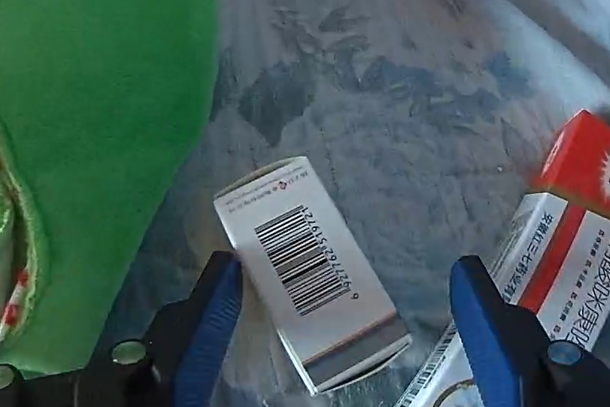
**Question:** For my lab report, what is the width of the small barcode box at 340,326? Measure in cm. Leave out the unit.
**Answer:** 2.8

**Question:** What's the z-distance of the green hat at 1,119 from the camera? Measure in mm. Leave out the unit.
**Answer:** 92

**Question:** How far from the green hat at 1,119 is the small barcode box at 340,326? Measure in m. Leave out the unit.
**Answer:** 0.101

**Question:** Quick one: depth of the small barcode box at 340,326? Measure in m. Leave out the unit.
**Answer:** 0.112

